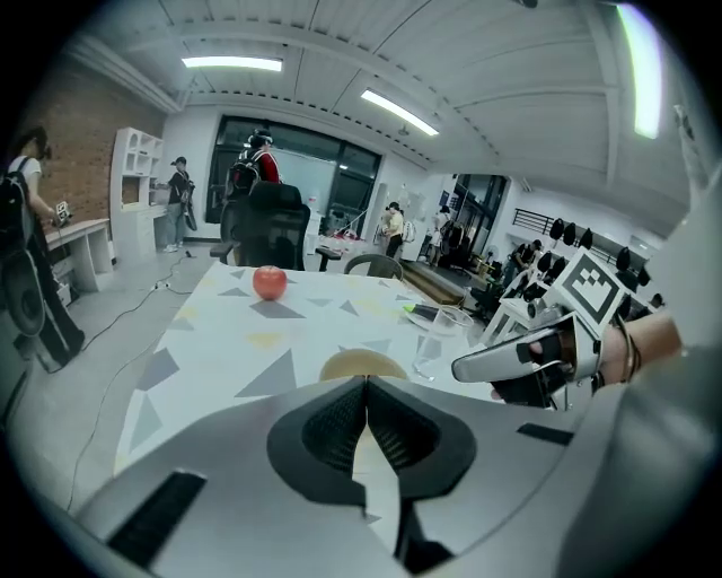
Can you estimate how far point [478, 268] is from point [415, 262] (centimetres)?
241.0 cm.
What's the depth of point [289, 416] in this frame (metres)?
0.056 m.
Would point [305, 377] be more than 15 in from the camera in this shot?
No.
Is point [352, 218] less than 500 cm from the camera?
Yes.
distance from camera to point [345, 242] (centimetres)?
356.3 cm.
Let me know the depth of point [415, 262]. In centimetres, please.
416.4 cm.
